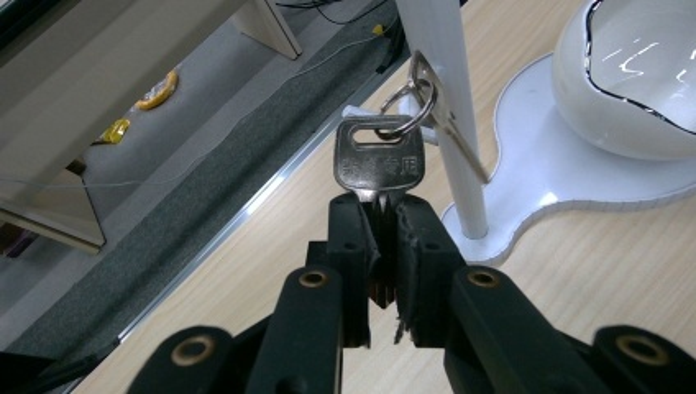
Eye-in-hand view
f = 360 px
the silver key seen at (378, 163) or pixel (122, 324) in front: the silver key seen at (378, 163)
real distance pixel (207, 54) to pixel (535, 222): 2232 millimetres
the white upright post distance from viewpoint: 169 millimetres
pixel (293, 146)/pixel (307, 306) farther from lens: pixel (293, 146)
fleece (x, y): not in this picture
the white bowl distance from viewpoint: 289 millimetres
